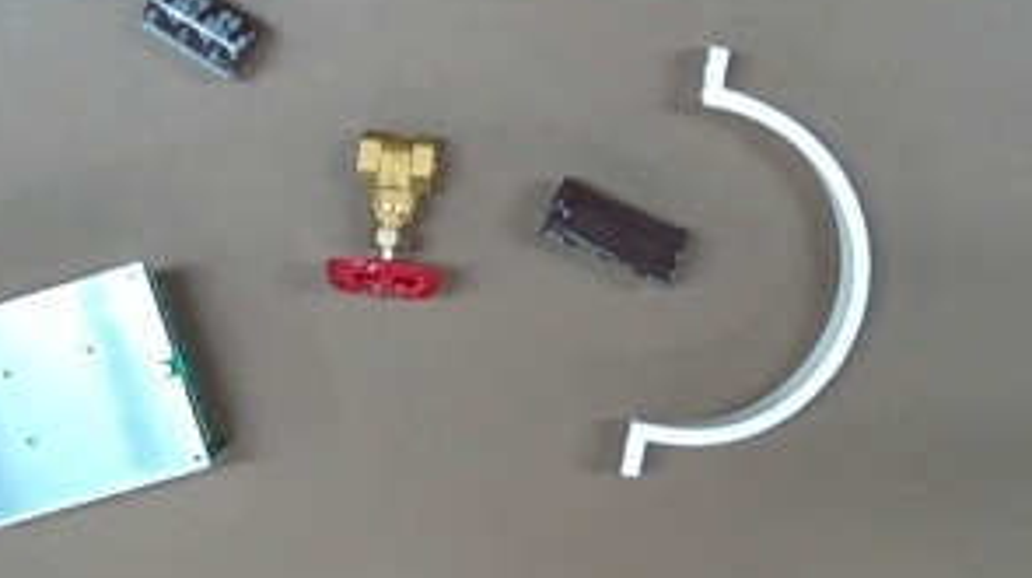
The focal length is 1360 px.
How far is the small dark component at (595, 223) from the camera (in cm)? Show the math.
Physical size ≈ 6.3 cm
Edge pixels: (550, 204), (679, 258)
Apparent size = √((679 - 550)² + (258 - 204)²) = 140 px
Distance = focal length × physical size / apparent size = 1360 × 6.3 / 140 = 61.2 cm
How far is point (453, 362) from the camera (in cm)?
64.3
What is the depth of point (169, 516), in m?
0.661
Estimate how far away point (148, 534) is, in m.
0.663
